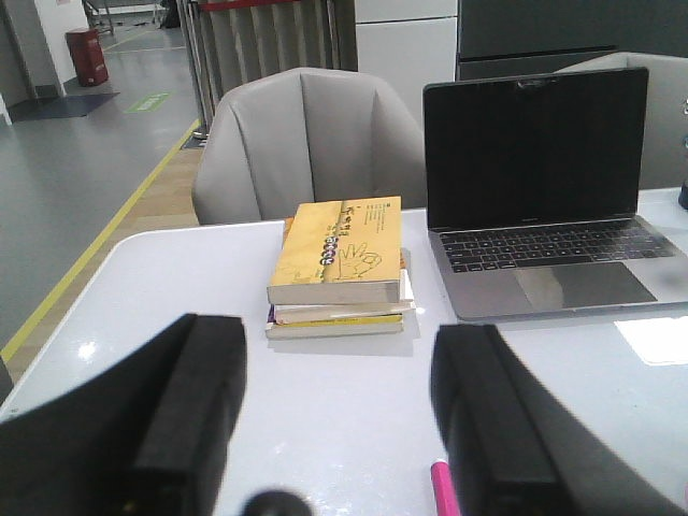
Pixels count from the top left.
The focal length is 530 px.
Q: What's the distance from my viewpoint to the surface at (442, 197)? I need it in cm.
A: 75.2
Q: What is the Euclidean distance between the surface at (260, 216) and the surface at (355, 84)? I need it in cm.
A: 33.4
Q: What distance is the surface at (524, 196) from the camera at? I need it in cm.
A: 75.3
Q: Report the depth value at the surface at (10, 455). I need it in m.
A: 0.064
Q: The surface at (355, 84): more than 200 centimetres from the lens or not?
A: No
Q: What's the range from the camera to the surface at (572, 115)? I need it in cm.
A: 71.8
